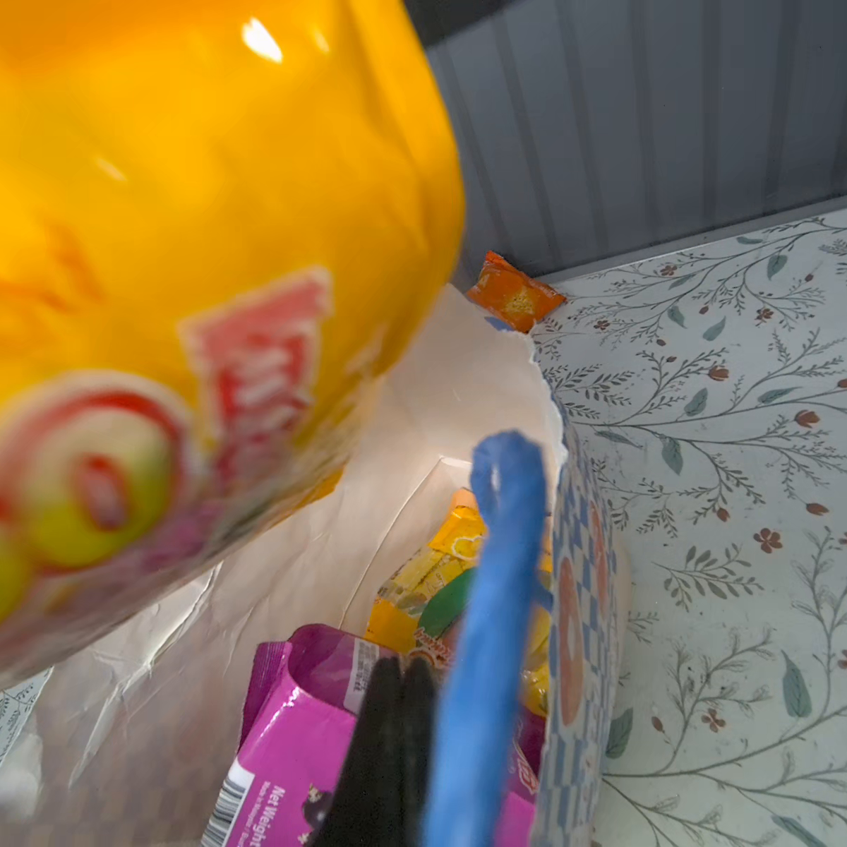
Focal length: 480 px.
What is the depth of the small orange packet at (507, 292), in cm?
57.1
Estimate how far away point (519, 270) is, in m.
0.645
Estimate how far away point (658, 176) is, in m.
0.520
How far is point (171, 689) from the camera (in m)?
0.244
